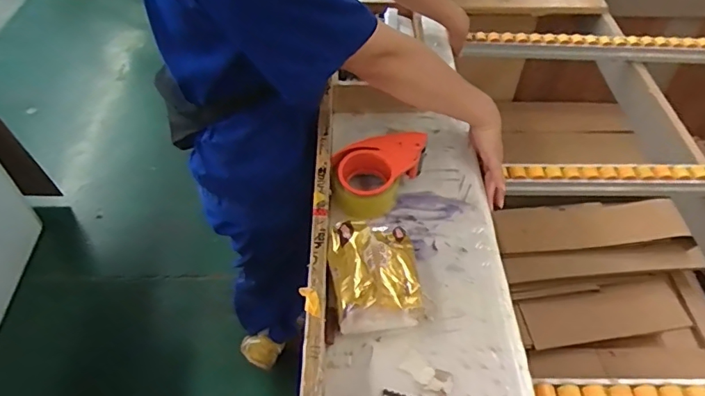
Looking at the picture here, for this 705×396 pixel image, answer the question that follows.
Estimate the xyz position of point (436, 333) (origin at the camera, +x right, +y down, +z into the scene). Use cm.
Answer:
(10.3, 16.6, 61.0)

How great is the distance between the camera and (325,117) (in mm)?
778

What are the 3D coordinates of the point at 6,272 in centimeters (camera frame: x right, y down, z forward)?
(-103.6, 22.4, 149.1)

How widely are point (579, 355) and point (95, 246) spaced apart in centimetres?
183.3

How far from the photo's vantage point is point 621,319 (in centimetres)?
126.3

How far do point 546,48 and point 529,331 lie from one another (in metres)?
0.67

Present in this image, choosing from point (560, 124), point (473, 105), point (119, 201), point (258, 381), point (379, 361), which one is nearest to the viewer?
point (379, 361)

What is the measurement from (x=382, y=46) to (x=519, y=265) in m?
0.82

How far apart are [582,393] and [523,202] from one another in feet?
2.76

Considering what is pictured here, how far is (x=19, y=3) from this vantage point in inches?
90.58

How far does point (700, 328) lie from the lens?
49.39 inches

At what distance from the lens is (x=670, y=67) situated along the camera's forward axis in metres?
1.51

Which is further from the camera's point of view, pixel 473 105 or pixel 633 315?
pixel 633 315

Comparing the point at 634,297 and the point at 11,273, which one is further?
the point at 11,273

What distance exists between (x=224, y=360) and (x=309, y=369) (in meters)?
1.25

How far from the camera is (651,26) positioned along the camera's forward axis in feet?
4.42

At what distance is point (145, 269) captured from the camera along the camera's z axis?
2.11m

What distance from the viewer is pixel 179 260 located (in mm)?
2164

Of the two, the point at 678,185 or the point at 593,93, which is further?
the point at 593,93

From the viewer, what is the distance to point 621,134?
1.32m

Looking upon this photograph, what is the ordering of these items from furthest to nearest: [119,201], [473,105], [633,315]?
1. [119,201]
2. [633,315]
3. [473,105]

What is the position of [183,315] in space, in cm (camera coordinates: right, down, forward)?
(-58.0, 40.3, 171.2)

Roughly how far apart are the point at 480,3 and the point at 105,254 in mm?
1741
